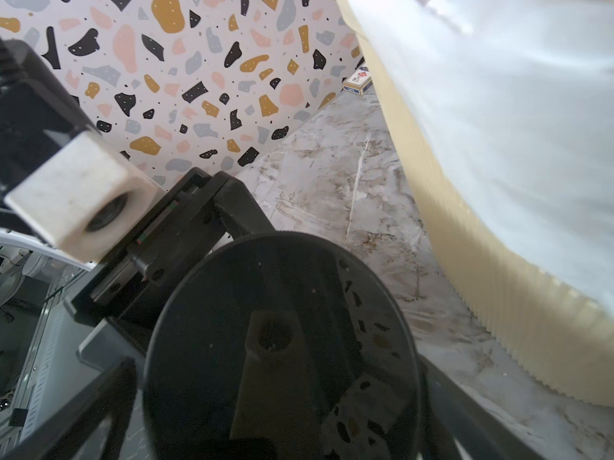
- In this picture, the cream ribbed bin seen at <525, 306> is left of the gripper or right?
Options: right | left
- right
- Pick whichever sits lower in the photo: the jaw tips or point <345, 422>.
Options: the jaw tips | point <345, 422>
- point <345, 422>
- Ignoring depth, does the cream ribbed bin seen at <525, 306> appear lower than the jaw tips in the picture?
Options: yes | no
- no
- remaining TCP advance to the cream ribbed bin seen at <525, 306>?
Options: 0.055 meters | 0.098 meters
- 0.055 meters
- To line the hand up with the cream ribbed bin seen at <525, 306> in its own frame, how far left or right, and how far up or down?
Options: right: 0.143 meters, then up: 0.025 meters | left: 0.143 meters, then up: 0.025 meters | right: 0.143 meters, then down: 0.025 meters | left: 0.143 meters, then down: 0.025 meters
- right: 0.143 meters, then down: 0.025 meters
